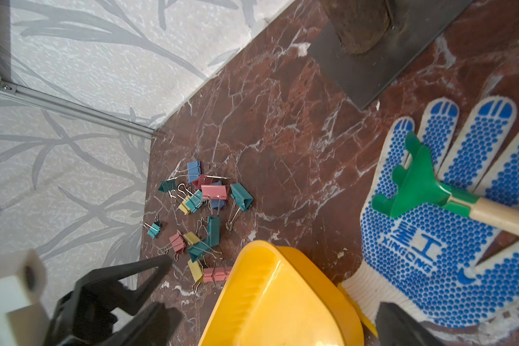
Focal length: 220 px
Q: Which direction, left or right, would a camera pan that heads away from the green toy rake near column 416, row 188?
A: Left.
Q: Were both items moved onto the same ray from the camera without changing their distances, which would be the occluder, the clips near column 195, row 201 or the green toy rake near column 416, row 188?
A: The green toy rake.
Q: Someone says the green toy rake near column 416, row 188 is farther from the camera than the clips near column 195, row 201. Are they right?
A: No.
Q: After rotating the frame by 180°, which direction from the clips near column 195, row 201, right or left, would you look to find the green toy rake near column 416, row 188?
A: Left.
